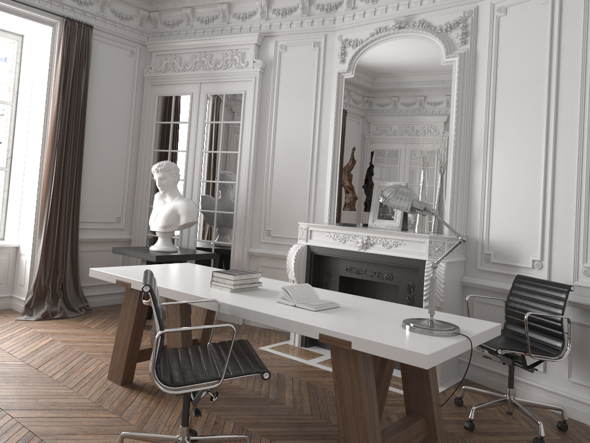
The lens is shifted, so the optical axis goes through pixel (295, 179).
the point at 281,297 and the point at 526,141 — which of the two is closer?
the point at 281,297

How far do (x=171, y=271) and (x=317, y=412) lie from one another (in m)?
1.44

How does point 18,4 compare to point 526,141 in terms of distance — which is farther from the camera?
point 18,4

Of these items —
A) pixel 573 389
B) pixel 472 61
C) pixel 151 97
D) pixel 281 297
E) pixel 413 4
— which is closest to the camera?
pixel 281 297

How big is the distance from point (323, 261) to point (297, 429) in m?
1.96

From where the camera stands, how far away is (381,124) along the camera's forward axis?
15.8 feet

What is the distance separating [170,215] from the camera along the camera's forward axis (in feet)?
16.6

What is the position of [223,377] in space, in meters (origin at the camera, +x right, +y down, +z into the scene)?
(-0.31, 0.85, 2.21)

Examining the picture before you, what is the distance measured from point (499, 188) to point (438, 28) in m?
1.51

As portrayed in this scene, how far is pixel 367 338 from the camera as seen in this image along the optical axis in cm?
221

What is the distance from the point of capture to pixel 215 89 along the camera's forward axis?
18.9 ft

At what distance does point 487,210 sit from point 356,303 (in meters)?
1.68

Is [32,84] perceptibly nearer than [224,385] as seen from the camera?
No

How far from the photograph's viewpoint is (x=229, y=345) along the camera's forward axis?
8.79ft

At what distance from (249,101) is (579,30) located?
126 inches

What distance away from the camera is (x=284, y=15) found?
5500mm

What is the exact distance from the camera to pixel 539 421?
117 inches

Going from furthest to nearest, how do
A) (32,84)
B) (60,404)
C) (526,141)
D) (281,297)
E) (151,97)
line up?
1. (151,97)
2. (32,84)
3. (526,141)
4. (60,404)
5. (281,297)

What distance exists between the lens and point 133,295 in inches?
136

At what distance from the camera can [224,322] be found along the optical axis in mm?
5452

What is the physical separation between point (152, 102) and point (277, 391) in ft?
12.7

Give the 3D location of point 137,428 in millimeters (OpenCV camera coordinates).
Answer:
(-882, 1388, 2851)

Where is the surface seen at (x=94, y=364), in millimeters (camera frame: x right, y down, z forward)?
(-1517, 1394, 3859)
